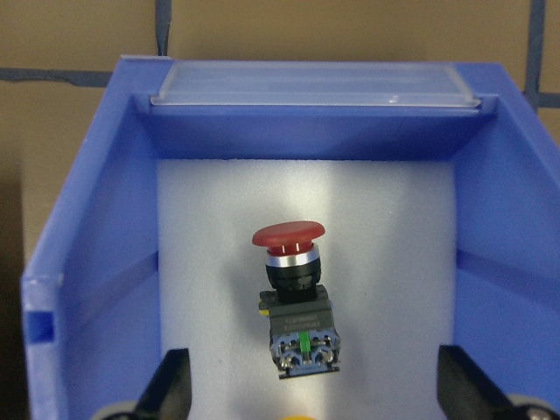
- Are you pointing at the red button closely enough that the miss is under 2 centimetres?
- No
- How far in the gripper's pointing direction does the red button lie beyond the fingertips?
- The red button: 4.8 centimetres.
